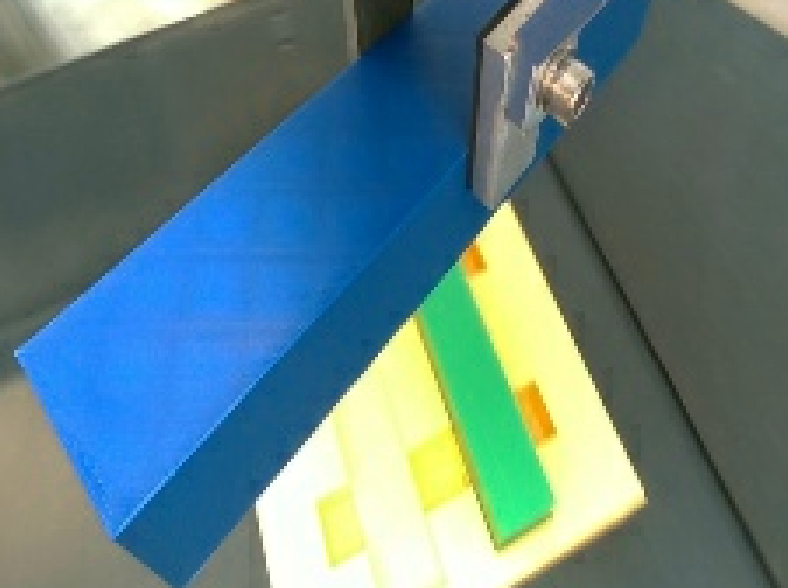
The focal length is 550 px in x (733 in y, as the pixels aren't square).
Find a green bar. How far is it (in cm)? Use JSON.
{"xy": [513, 484], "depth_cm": 32.1}
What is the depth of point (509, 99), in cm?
12.3
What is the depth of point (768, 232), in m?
0.380
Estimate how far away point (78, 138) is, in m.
0.404
